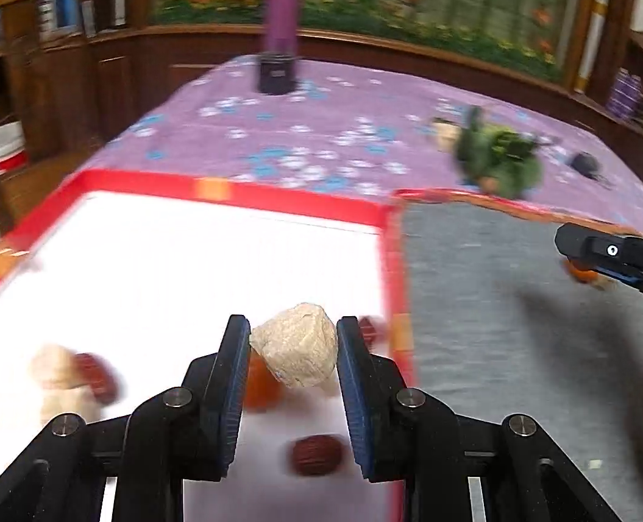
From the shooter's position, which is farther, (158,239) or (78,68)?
(78,68)

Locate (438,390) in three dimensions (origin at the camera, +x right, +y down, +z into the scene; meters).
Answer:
(0.065, 0.072, 0.193)

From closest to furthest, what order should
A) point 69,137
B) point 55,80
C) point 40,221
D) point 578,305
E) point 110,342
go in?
point 110,342
point 40,221
point 578,305
point 55,80
point 69,137

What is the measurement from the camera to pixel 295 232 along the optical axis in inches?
11.28

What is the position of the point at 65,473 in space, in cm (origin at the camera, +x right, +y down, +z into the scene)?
(-4.6, 4.0, 4.9)

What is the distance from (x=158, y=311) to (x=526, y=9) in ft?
5.653

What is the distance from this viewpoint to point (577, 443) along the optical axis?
0.560ft

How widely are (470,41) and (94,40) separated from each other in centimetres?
150.4

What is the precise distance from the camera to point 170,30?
3.785 ft

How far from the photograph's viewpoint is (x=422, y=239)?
29.4 centimetres

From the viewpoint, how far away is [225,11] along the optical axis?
1.160 m

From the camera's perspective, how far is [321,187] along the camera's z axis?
348 mm

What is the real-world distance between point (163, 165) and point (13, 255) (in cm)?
18.4

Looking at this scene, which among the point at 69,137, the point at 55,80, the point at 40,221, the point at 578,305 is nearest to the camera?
the point at 40,221

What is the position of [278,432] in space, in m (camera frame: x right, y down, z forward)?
(-0.019, 0.082, 0.164)

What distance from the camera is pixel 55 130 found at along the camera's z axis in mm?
801

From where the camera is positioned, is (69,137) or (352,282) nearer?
(352,282)

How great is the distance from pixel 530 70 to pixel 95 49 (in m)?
1.794

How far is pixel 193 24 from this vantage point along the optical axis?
3.873 ft

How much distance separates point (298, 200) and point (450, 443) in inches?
9.65

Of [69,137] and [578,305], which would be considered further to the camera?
[69,137]

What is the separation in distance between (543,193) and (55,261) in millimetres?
520

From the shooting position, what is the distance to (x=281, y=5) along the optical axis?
1.683ft
